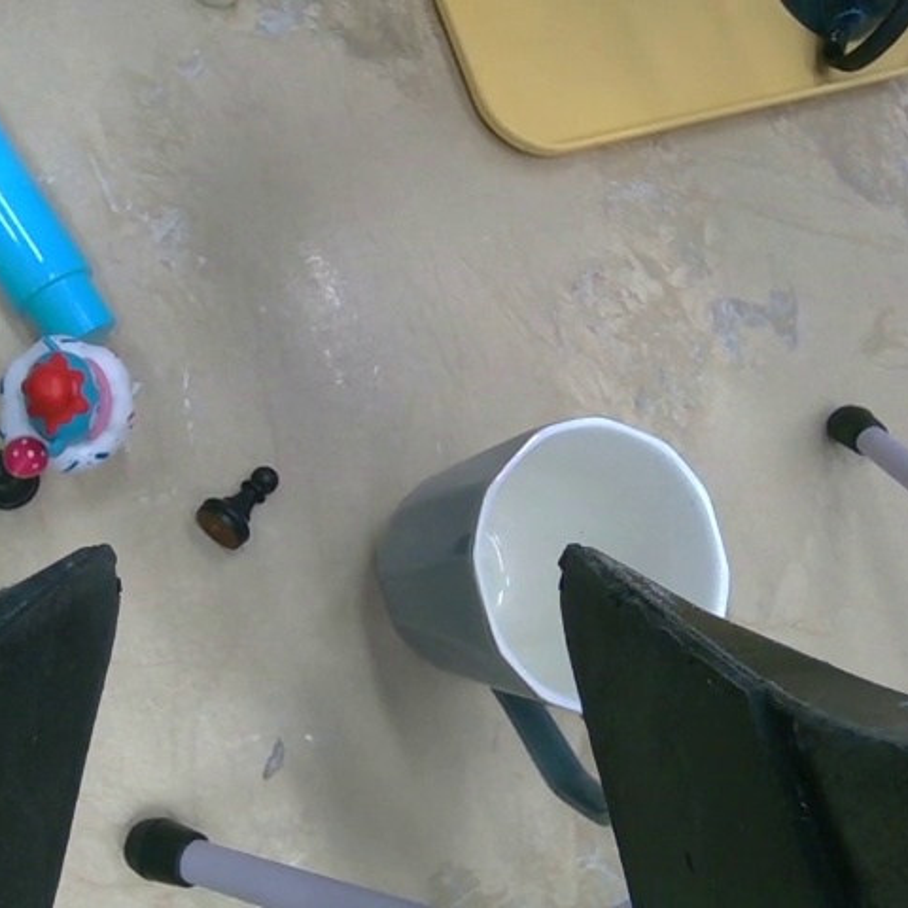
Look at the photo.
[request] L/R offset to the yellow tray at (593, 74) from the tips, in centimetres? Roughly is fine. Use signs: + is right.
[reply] 12
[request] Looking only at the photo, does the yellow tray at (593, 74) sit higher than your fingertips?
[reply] yes
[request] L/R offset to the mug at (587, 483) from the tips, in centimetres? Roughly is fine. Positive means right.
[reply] 8
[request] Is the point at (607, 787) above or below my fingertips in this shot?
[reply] below
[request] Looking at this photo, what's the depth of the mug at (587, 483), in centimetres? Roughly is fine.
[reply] 25
